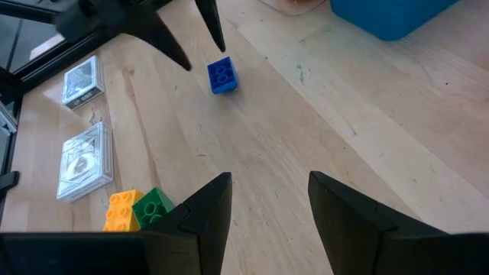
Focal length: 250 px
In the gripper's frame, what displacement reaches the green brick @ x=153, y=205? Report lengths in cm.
Left by 10.1 centimetres; down by 9.1 centimetres; forward by 10.7 centimetres
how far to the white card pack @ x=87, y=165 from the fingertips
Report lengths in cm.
28.3 centimetres
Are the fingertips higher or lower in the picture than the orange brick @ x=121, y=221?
Higher
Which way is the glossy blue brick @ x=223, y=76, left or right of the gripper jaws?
Left
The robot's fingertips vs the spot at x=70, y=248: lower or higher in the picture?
Higher
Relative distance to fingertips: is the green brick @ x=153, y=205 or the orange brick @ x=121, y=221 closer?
The green brick
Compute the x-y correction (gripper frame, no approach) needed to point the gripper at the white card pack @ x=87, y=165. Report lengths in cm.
Left by 20.6 centimetres; down by 8.1 centimetres
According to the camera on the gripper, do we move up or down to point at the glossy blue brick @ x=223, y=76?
Up
